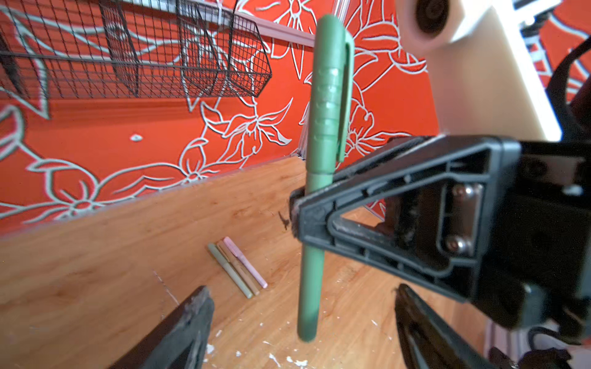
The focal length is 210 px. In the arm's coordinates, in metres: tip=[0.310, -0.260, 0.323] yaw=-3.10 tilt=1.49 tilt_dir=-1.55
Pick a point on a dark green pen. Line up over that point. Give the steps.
Dark green pen: at (311, 280)
Going straight down, the gripper lands at: (292, 313)
Gap right in the picture ≈ 0.006 m
Gap up in the picture ≈ 0.006 m
Picture right, in the arm's axes = (cos(yaw), sin(yaw)) = (cos(-3.10), sin(-3.10)) = (-0.999, -0.042)
Picture up, in the arm's axes = (-sin(yaw), cos(yaw)) = (0.042, -0.999)
Move = gap right × picture right + gap up × picture up = 0.006 × (-0.999, -0.042) + 0.006 × (0.042, -0.999) = (-0.006, -0.006) m
Target = tip + move = (0.310, -0.260) + (-0.006, -0.006) = (0.304, -0.266) m
Distance to move = √((-0.006)² + (-0.006)²) = 0.008 m
Lined up before moving (within 0.02 m)? 0.008 < 0.02, so yes
